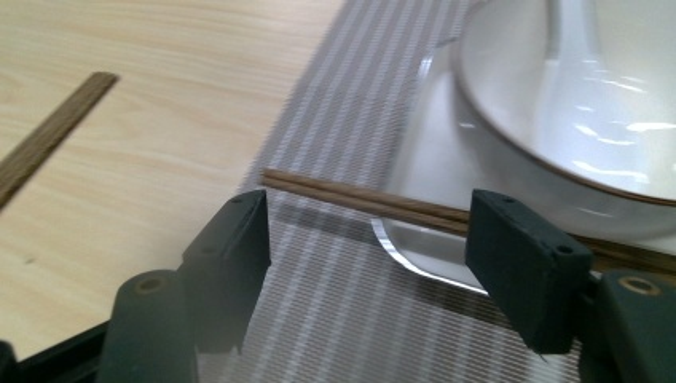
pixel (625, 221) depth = 0.103 metres.
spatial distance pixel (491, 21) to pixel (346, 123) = 0.091 metres.
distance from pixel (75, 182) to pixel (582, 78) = 0.273 metres.
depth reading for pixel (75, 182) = 0.207 metres.
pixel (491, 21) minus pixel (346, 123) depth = -0.064 metres.
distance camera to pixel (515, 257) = 0.079 metres.
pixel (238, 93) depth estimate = 0.230 metres.
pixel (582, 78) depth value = 0.148 metres.
